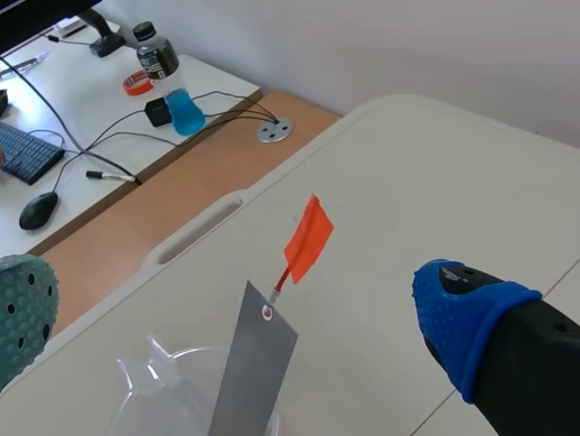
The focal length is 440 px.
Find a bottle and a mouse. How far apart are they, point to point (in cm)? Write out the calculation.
Bottle: pixel (159, 59), depth: about 81.5 cm
Mouse: pixel (37, 213), depth: about 87.8 cm
Gap in the image plane: about 38.5 cm
Depth gap = 87.8 - 81.5 = 6.3 cm
Straight-line distance = sqrt(gap in the image plane^2 + depth gap^2) = sqrt(38.5^2 + 6.3^2) = 39.0 cm
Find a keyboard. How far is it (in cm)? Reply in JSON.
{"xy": [29, 155], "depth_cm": 104.8}
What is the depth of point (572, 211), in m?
0.339
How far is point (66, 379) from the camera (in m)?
0.371
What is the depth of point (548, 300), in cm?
30.3
